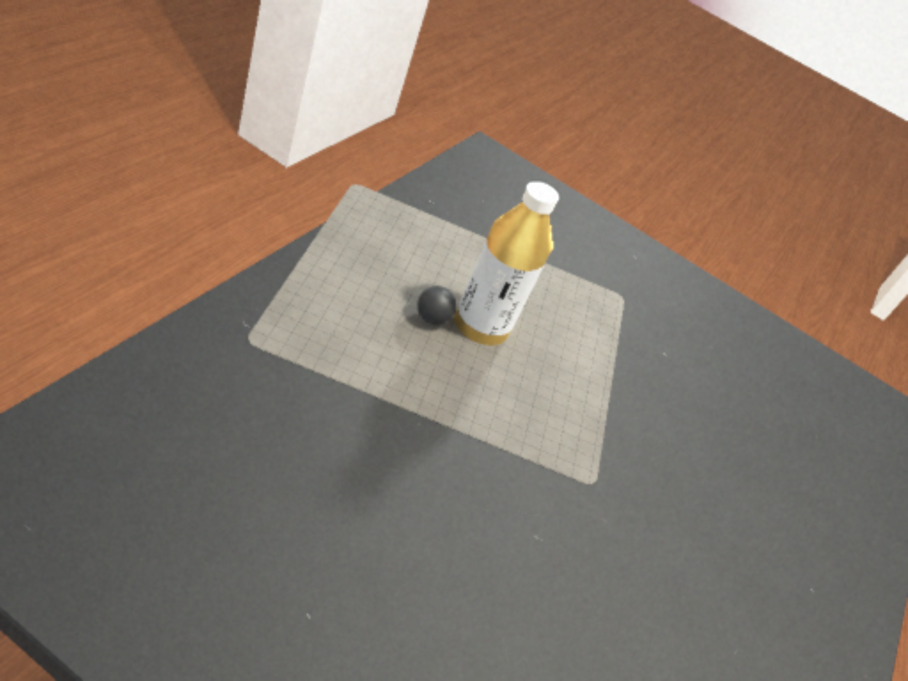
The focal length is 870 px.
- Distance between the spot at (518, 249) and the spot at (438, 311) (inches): 4.2
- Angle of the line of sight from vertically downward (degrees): 49
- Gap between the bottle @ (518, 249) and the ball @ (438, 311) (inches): 0.2
